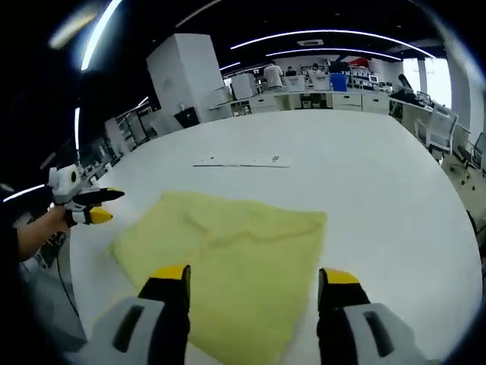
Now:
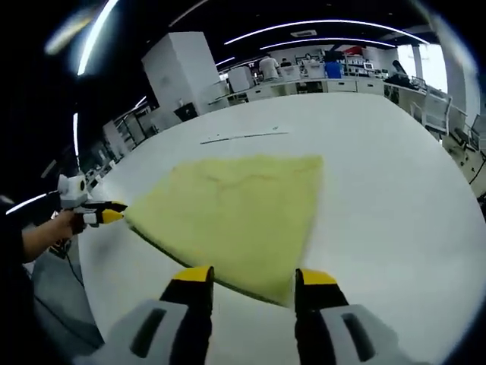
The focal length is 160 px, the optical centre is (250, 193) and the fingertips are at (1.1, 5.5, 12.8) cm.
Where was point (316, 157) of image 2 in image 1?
[318, 213]
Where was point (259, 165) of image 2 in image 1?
[254, 216]
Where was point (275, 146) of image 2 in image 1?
[273, 186]
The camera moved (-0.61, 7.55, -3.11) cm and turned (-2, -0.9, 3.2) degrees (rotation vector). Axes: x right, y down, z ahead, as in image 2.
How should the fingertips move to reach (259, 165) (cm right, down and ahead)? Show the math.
Match in image 1: (254, 216)
Lens distortion: small
Corrected for the turn = (254, 216) rotated by (2, 0.9, -3.2) degrees = (258, 210)
Disparity in y = 210 - 165 = 45 px
Pixels from centre = 210 - 193 = 17 px
Depth = (focal length × move down - pixels from centre × move ahead) / disparity = (160 × 7.55 - 17 × (-3.11)) / 45 = (1208 - (-52.87)) / 45 = 1260.87 / 45 = 28.0 cm
Right of the camera = (x - centre x) × depth / focal length = (259 - 250) × 28.0 / 160 = 1.6 cm
Down from the camera = (y - centre y) × depth / focal length = (165 - 193) × 28.0 / 160 = -4.9 cm
Offset = (right, down, depth) - fingertips = (1.6, -4.9, 28.0) - (1.1, 5.5, 12.8) = (0.5, -10.4, 15.2) cm
Between the fingers? no
